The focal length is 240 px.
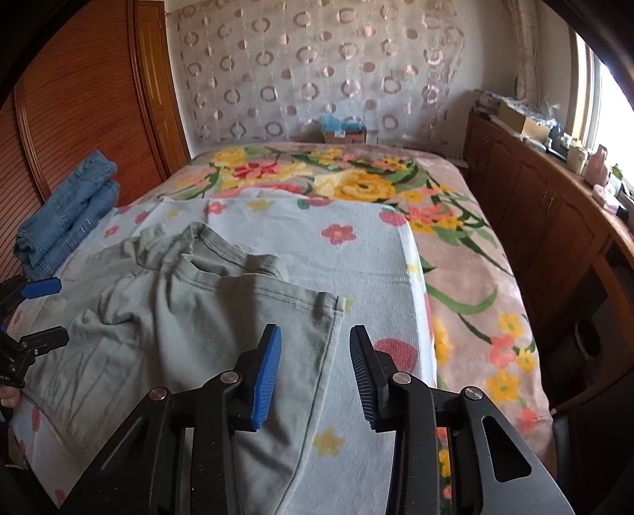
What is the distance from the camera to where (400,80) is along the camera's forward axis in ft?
4.211

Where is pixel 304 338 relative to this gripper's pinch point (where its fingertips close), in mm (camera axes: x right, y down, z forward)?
(-8, 5, 27)

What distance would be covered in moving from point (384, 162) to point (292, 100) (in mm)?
1052

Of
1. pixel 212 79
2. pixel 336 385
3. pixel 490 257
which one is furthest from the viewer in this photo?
pixel 212 79

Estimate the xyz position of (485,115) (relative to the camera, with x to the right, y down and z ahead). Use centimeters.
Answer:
(115.9, -108.0, 116.2)

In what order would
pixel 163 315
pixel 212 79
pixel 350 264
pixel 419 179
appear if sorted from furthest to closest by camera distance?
pixel 212 79 > pixel 419 179 > pixel 350 264 > pixel 163 315

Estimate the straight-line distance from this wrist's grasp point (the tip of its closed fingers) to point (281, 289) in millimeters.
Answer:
63

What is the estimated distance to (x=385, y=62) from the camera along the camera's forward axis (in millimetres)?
1212

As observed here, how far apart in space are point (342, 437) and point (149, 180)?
4.426 feet

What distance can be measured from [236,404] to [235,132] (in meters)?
2.143

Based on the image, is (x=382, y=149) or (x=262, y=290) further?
(x=382, y=149)

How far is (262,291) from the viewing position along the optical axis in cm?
17.8

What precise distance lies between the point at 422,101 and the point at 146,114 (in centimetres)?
172.3

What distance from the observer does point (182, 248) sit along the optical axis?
227 millimetres

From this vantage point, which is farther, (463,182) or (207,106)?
(207,106)

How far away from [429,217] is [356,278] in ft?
1.966

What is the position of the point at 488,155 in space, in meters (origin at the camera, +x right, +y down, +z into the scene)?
(1.124, -0.766, 1.210)

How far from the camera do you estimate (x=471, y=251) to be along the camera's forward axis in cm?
56.6

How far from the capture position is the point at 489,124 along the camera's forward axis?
1.109 meters

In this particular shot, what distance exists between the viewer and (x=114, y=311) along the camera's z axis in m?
0.170

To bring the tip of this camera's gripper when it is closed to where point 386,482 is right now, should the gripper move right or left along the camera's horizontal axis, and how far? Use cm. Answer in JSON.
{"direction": "right", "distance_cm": 3.5}

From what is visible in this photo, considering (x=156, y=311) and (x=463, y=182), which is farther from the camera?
(x=463, y=182)

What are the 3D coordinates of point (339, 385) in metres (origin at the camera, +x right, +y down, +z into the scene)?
(0.014, 0.065, 0.136)

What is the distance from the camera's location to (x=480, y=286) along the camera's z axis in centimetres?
48.4

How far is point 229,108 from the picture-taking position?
1.590 metres

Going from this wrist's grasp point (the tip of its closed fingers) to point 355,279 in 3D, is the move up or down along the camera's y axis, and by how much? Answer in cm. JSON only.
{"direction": "up", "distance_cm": 3.1}

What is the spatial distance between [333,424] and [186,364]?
0.331 ft
